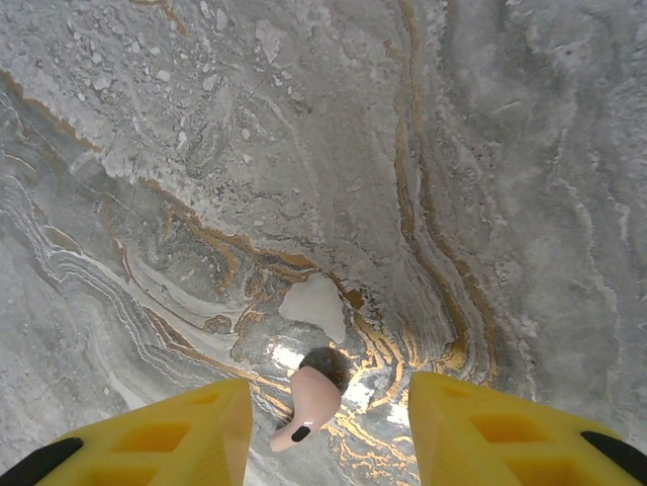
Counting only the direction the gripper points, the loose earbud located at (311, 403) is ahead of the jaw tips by 0.4 inches.
